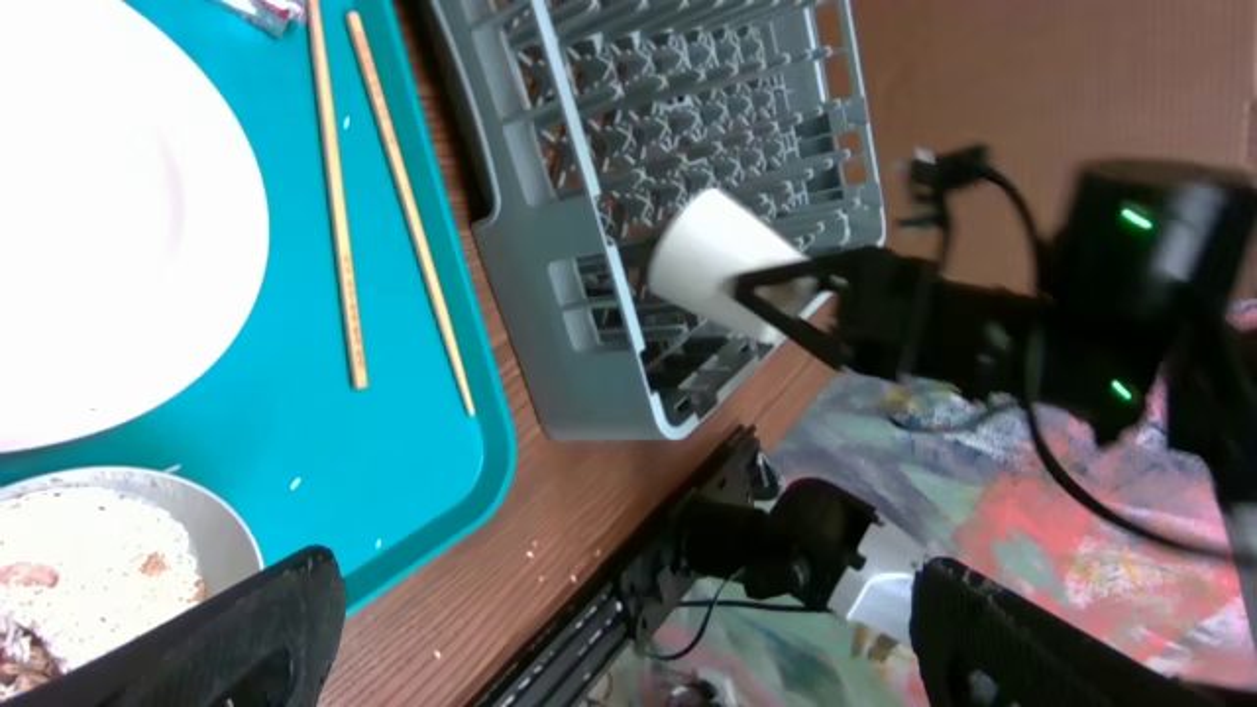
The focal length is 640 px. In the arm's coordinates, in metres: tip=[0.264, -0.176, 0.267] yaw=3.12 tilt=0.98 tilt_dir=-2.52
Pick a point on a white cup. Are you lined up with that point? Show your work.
White cup: pixel (717, 244)
Spot straight below the gripper: (133, 455)
Error right in the picture ≈ 0.237 m
Error up in the picture ≈ 0.115 m
Picture right, in the arm's axes = (cos(yaw), sin(yaw)) = (cos(3.12), sin(3.12)) = (-1.000, 0.022)
Picture up, in the arm's axes = (-sin(yaw), cos(yaw)) = (-0.022, -1.000)
Move = error right × picture right + error up × picture up = 0.237 × (-1.000, 0.022) + 0.115 × (-0.022, -1.000) = (-0.240, -0.110) m
Goal = tip + move = (0.264, -0.176) + (-0.240, -0.110) = (0.024, -0.286) m
Length of the move = √((-0.240)² + (-0.110)²) = 0.264 m
Lined up (within 0.02 m)? 0.264 ≥ 0.02, so no
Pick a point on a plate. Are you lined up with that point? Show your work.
Plate: pixel (132, 195)
Spot straight below the gripper: (133, 455)
Error right in the picture ≈ -0.008 m
Error up in the picture ≈ 0.109 m
Picture right, in the arm's axes = (cos(yaw), sin(yaw)) = (cos(3.12), sin(3.12)) = (-1.000, 0.022)
Picture up, in the arm's axes = (-sin(yaw), cos(yaw)) = (-0.022, -1.000)
Move = error right × picture right + error up × picture up = -0.008 × (-1.000, 0.022) + 0.109 × (-0.022, -1.000) = (0.006, -0.109) m
Goal = tip + move = (0.264, -0.176) + (0.006, -0.109) = (0.270, -0.285) m
Length of the move = √(0.006² + (-0.109)²) = 0.109 m
Lined up (within 0.02 m)? 0.109 ≥ 0.02, so no
